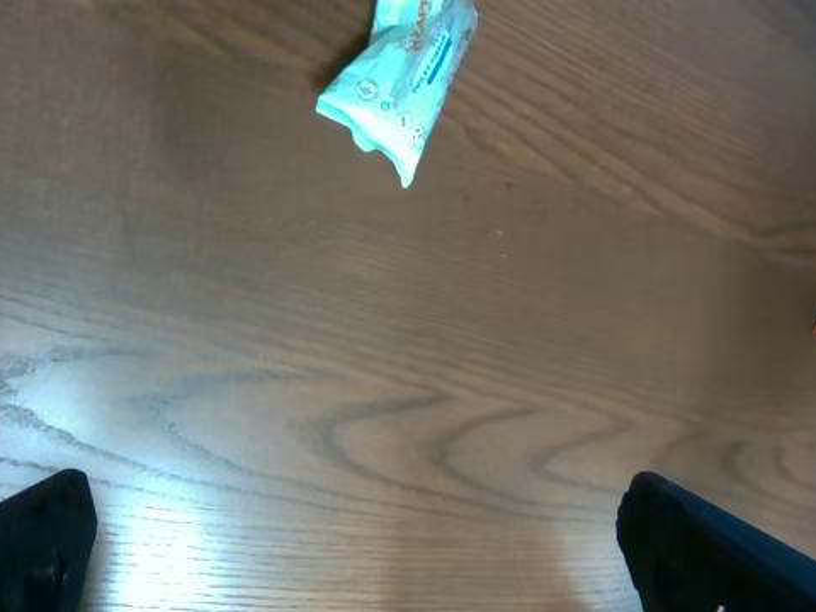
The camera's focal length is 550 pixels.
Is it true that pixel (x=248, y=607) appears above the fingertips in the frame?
no
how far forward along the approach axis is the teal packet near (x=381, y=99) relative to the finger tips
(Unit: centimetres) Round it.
28 centimetres
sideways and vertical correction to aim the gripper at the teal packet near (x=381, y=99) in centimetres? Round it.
right 2 centimetres; up 4 centimetres
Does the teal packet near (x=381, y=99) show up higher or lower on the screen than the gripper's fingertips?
higher
